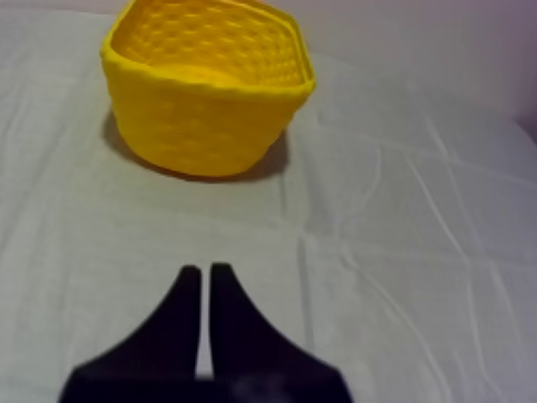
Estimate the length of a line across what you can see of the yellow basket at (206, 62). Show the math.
True size ~ 16.3 cm
Edge pixels: (108, 88), (312, 88)
Apparent size = 312 - 108 = 204 px
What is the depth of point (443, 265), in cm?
36.9
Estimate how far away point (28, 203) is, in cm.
31.9
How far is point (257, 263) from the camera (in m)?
0.33
